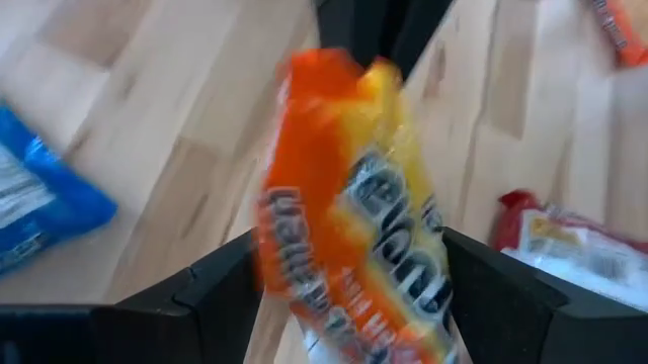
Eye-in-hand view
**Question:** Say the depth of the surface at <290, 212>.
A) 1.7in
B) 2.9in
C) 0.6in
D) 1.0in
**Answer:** B)

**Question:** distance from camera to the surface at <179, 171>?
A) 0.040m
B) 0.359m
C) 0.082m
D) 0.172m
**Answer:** D)

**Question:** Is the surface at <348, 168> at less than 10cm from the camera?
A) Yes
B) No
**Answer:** A)

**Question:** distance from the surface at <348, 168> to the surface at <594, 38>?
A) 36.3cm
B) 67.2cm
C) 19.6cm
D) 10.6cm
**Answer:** A)

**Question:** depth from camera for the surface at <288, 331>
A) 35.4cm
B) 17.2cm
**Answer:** B)

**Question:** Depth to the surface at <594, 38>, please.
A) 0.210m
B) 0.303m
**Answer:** B)

